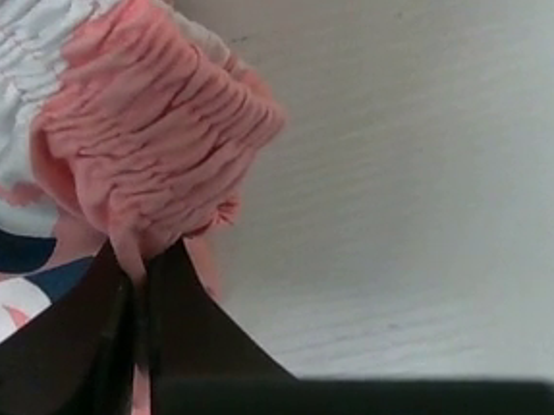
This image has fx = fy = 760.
distance camera the spot at [481, 251]
Use cm. Tell me briefly. Answer: About 17.3 centimeters from the camera.
How far off is the spot at [311, 58] from whoever took this picture in cm? Tell me briefly. Answer: It's 14.2 centimeters away.
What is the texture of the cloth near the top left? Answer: Gathered and wrinkled
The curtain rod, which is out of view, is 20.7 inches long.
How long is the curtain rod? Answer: 20.7 inches
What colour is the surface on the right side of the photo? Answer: The surface is a pale greyish white.
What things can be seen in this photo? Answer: Gathered fabric, a pale surface, dark gripper parts
I'm trying to figure out if the spot at [479, 329] or the shorts at [141, 138] is closer to the camera. Which? Tell me briefly. Answer: the shorts at [141, 138]
I want to know how far the spot at [456, 340] is from the camera. Use cm. Tell me briefly. Answer: The spot at [456, 340] sits about 19.0 centimeters away.
